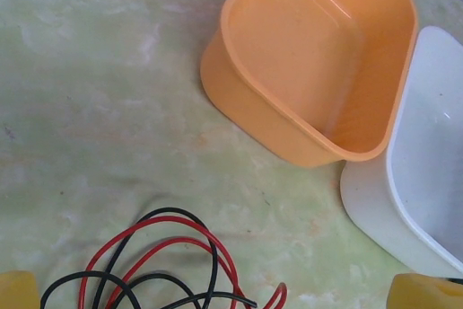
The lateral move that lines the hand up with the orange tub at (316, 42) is 10.7 cm to the right.
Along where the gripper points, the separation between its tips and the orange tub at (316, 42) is 31.6 cm.
